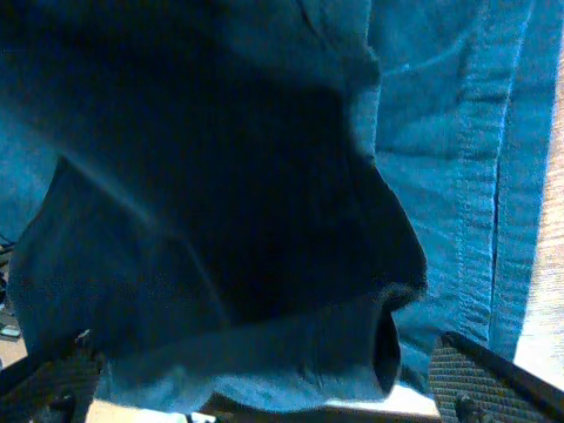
Estimate depth: pixel (477, 153).
I'd estimate 5.4 inches.

From where this photo was taken, how far away is pixel (436, 357)?
Roughly 3.8 inches.

From where this photo was taken, how far away is pixel (444, 342)?
Roughly 3.6 inches from the viewpoint.

what is distance between pixel (404, 76) and pixel (441, 354)
About 3.5 inches, straight-line.

Distance, pixel (444, 342) to pixel (541, 145)?
Close to 3.2 inches.

